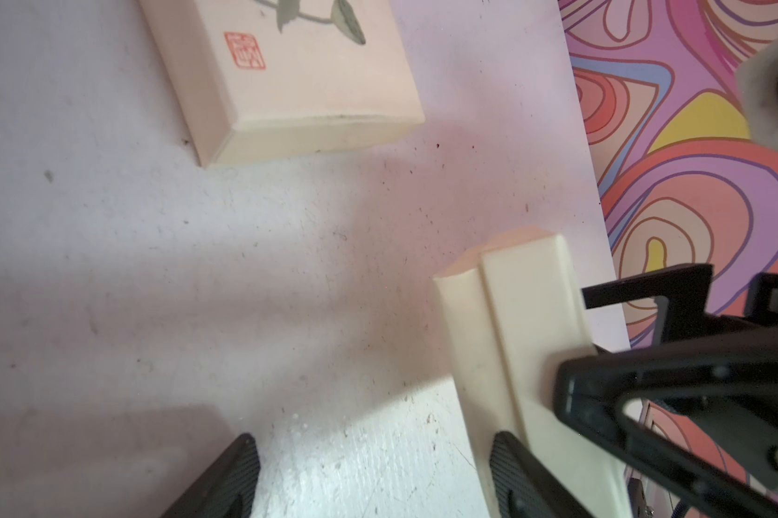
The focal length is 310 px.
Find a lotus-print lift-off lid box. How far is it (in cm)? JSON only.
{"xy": [293, 76], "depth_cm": 9.1}
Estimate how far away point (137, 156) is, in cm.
9.4
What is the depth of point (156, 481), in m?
0.087
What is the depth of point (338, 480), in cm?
12.4
